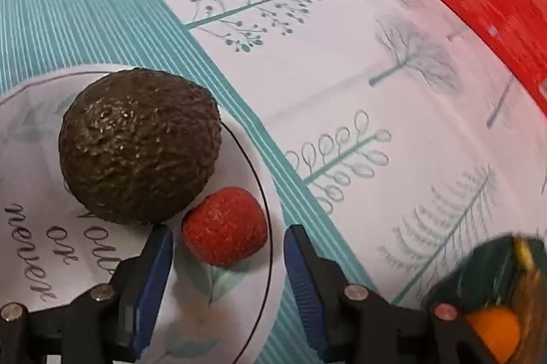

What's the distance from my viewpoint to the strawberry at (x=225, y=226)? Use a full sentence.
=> Along the camera's viewing axis, the strawberry at (x=225, y=226) is 112 mm out.
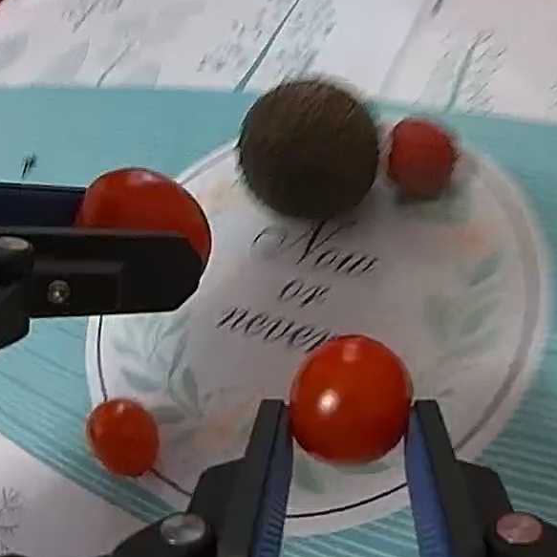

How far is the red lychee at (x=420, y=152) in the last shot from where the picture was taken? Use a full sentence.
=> The depth of the red lychee at (x=420, y=152) in the last shot is 235 mm.
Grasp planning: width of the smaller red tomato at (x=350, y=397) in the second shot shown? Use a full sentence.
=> Side to side, the width of the smaller red tomato at (x=350, y=397) in the second shot shown is about 25 mm.
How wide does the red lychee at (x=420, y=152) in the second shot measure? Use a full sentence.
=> The red lychee at (x=420, y=152) in the second shot has a width of 30 mm.
